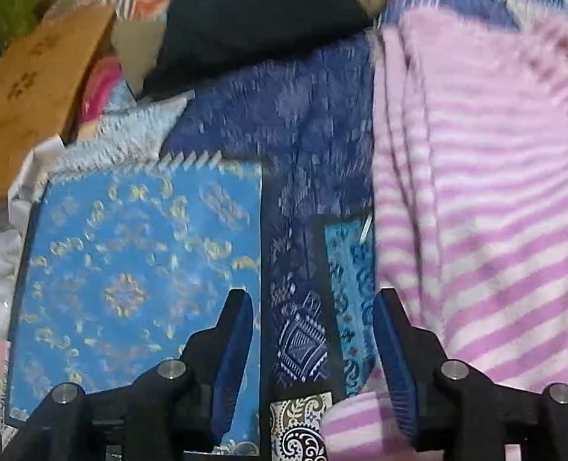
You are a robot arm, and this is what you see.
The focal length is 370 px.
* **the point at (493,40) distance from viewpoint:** 23.1 cm
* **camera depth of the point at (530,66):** 21.3 cm
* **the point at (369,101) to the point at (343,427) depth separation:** 16.9 cm
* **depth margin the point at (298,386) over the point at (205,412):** 11.0 cm
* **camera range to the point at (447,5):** 33.7 cm
